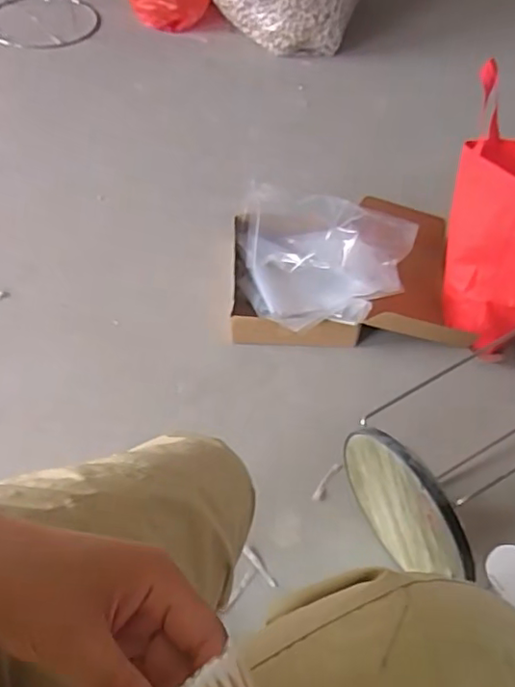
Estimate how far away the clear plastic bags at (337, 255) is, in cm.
129.1
